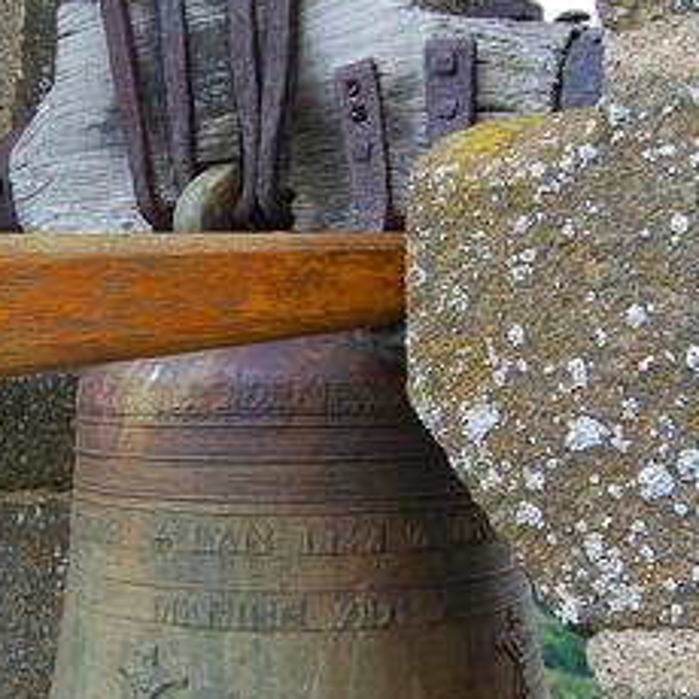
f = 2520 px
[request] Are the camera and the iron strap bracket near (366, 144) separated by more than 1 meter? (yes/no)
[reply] Yes
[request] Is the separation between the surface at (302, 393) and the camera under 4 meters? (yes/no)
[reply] Yes
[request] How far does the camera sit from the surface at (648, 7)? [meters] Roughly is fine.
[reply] 1.7 meters
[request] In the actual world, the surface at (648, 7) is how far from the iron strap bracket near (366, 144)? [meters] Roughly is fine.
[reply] 0.4 meters
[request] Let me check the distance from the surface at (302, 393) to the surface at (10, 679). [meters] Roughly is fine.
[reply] 0.8 meters
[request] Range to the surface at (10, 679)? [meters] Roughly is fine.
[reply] 2.8 meters
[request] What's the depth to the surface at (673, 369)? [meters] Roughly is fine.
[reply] 1.7 meters
